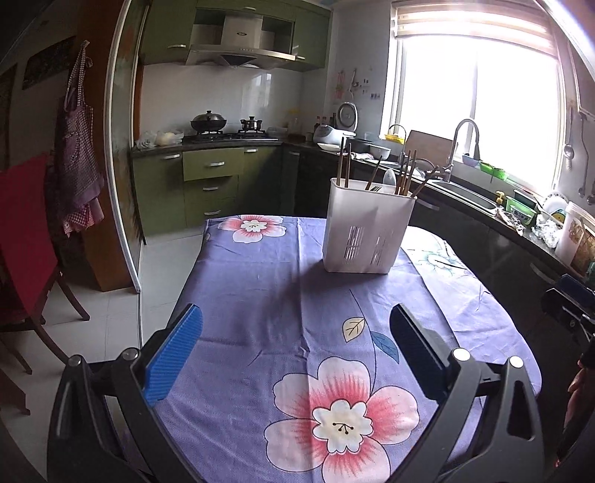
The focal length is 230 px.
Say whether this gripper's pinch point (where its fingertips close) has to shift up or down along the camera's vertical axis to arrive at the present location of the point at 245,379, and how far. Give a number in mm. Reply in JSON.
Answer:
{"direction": "down", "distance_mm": 118}

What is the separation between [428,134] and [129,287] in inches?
91.82

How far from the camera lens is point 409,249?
20.21 inches

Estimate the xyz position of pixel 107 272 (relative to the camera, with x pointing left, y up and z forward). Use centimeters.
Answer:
(121.3, -18.4, 109.5)

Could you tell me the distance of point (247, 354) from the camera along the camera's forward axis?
0.818 feet

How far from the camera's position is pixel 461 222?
76.2 cm

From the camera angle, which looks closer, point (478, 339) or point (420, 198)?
point (478, 339)

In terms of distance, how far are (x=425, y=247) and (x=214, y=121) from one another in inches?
72.08

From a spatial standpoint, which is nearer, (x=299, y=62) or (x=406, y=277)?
(x=406, y=277)

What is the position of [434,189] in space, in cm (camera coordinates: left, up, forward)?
(-60.5, 23.6, 84.9)

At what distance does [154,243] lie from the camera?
1.72 m

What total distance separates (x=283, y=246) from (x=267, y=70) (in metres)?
2.38

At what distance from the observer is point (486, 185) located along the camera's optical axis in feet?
3.29

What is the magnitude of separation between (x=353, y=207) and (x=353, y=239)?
58 mm

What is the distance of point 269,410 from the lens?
18.9 centimetres

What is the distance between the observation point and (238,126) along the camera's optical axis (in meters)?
2.12

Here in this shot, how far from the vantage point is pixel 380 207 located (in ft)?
1.13

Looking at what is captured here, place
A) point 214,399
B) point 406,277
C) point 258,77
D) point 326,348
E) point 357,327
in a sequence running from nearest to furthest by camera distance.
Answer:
point 214,399 < point 326,348 < point 357,327 < point 406,277 < point 258,77

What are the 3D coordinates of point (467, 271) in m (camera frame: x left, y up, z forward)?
(-0.426, -0.069, 0.446)

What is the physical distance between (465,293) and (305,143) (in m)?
1.75

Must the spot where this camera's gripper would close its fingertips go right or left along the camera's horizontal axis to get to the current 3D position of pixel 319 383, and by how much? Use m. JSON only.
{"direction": "right", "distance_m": 0.027}

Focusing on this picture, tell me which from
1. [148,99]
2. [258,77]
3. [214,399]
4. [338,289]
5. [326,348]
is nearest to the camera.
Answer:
[214,399]

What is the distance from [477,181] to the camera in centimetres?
106.1

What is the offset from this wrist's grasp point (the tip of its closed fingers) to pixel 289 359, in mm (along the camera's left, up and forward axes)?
(8, -104, 120)

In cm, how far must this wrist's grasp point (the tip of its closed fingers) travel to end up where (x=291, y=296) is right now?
22.3

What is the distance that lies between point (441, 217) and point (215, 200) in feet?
5.48
